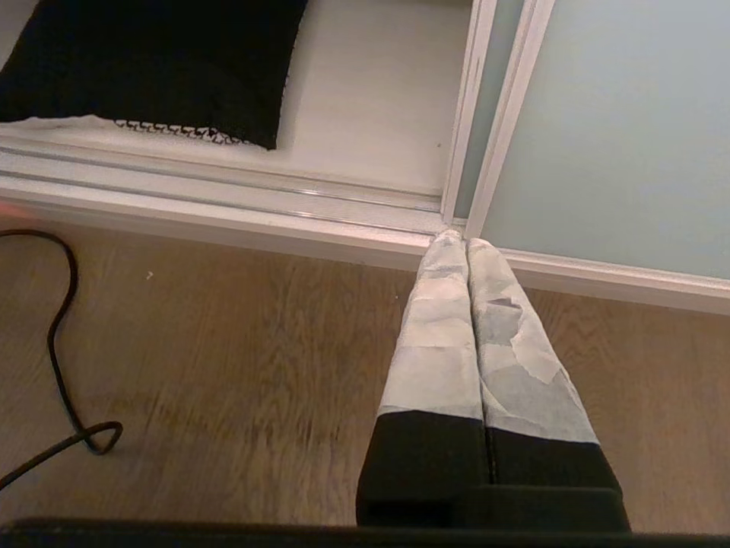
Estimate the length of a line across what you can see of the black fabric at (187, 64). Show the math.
Real span ≈ 40.5 cm
Opposite edges: (13, 49), (286, 74)
Apparent span = sqrt((286 - 13)^2 + (74 - 49)^2) = 274 px
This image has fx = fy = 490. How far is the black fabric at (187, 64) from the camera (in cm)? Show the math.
Distance from the camera = focal length * real span / apparent span = 490 * 40.5 / 274 = 72.4 cm
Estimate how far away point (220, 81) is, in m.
0.71
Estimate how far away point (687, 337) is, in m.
0.78
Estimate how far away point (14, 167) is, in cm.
74.2
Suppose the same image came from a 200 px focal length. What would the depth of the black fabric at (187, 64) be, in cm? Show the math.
Distance from the camera = focal length * real span / apparent span = 200 * 40.5 / 274 = 29.6 cm
